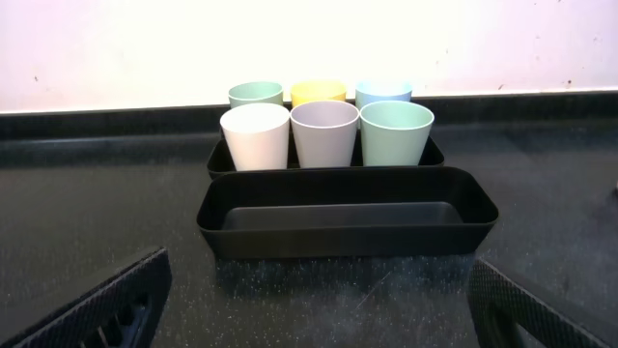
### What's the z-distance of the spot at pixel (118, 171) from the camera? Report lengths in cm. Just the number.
46.0

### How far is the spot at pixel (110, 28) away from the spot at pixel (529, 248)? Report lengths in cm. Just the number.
63.9

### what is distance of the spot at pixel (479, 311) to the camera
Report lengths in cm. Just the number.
8.9

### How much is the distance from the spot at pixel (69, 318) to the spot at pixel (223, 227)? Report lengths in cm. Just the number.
28.0

